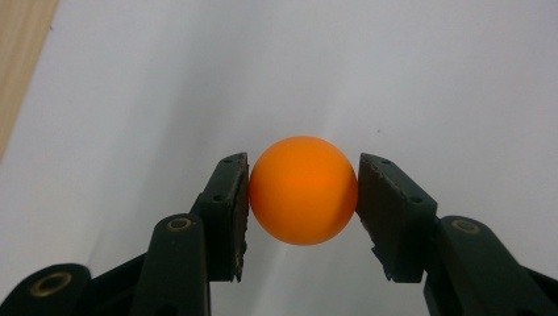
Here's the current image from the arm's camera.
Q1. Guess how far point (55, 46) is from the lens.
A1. about 208 millimeters

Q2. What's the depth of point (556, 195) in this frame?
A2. about 167 millimeters

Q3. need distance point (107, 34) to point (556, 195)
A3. about 310 millimeters

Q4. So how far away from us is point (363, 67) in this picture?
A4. about 182 millimeters

